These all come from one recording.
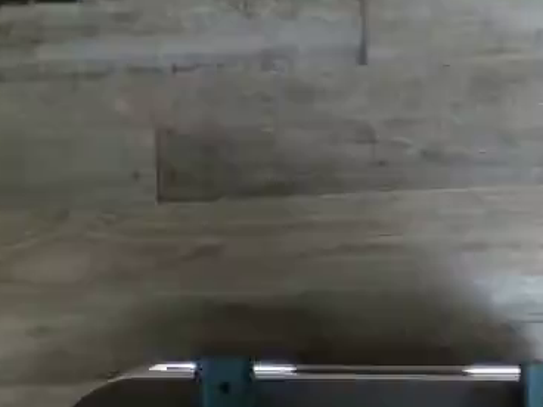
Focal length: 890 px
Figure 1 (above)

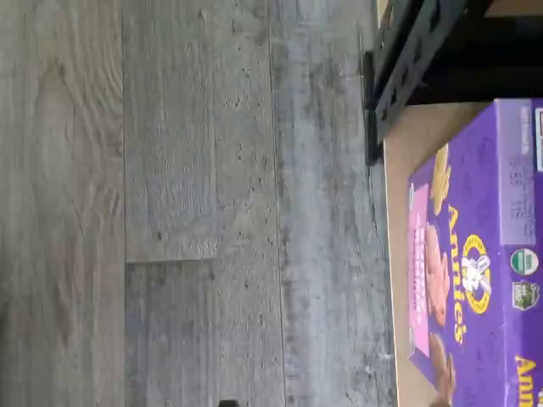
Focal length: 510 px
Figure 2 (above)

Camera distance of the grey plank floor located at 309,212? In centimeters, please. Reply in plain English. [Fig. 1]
By my estimate, the grey plank floor located at 309,212 is 98.7 cm from the camera.
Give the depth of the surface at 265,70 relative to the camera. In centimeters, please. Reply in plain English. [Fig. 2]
The camera's distance to the surface at 265,70 comes out to 48.9 cm.
